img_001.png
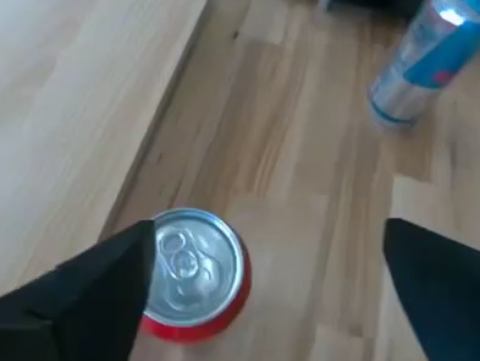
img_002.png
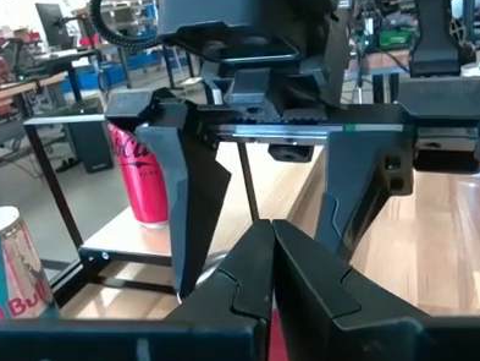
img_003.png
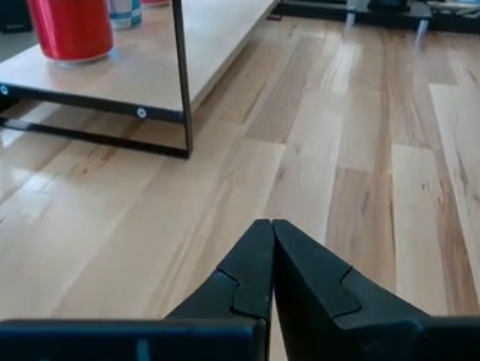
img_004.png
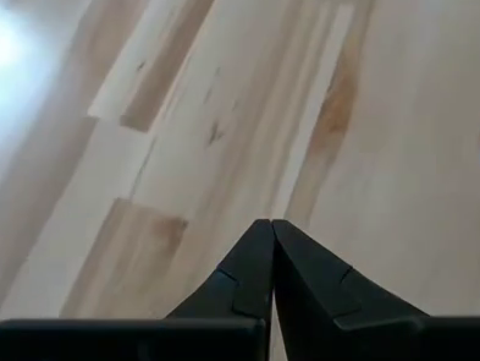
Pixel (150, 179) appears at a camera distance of 8 inches.
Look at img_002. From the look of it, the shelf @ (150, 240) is 15 inches from the camera.
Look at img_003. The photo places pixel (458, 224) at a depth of 11 inches.
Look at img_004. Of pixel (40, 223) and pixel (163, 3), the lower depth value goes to pixel (40, 223).
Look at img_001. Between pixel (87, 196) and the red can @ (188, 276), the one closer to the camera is the red can @ (188, 276).
